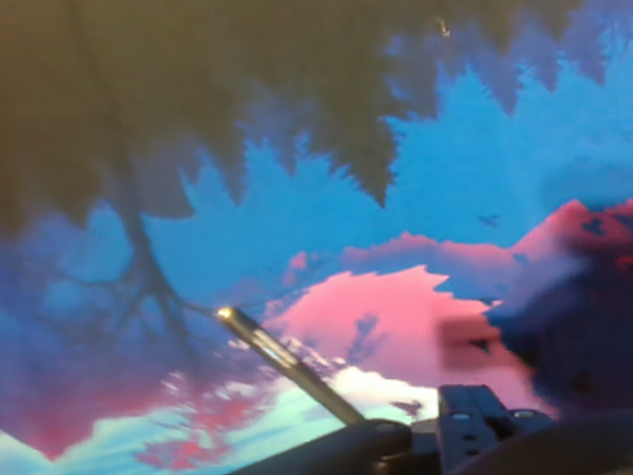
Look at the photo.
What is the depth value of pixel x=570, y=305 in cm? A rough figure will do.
Pixel x=570, y=305 is at a depth of 41 centimetres.
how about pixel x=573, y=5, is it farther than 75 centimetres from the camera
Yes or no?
No
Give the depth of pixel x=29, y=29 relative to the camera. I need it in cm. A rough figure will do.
From the viewpoint of this photo, pixel x=29, y=29 is 46 centimetres away.
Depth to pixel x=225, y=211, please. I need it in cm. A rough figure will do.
Pixel x=225, y=211 has a depth from the camera of 45 centimetres.
